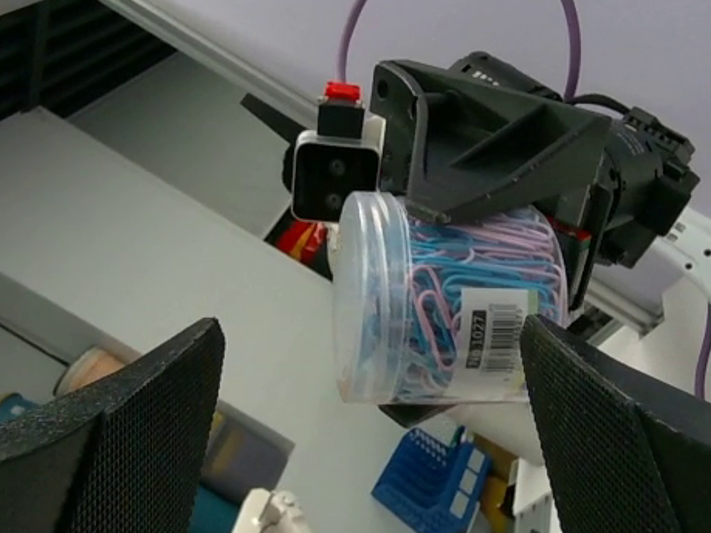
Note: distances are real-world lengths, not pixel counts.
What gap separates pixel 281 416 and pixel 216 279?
2.338ft

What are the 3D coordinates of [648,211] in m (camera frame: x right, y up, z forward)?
(0.153, 0.029, 0.310)

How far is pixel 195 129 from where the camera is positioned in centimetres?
356.3

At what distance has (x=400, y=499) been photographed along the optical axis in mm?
2568

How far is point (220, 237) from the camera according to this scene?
120.44 inches

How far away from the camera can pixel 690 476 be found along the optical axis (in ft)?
0.217

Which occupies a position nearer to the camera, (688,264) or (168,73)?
(688,264)

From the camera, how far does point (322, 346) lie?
9.702 feet

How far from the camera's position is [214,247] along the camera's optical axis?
118.85 inches

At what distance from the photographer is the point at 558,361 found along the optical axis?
0.377ft

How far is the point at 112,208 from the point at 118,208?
0.028 meters

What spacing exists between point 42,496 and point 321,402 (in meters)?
2.801

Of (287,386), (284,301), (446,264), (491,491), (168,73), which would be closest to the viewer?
(446,264)

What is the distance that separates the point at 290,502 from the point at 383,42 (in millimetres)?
698

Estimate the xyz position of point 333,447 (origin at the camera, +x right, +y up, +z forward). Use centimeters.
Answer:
(-9.4, -78.9, 271.5)

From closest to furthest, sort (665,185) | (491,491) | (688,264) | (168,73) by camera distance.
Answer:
(665,185)
(688,264)
(491,491)
(168,73)

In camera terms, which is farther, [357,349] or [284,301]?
[284,301]

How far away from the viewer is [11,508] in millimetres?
63

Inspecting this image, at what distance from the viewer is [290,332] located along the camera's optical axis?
2.932 m

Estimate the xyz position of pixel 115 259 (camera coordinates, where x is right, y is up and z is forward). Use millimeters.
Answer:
(-1081, 34, 2781)

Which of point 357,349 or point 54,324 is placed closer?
point 357,349

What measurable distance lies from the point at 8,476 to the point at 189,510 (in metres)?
0.061

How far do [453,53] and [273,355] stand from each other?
2.265 m
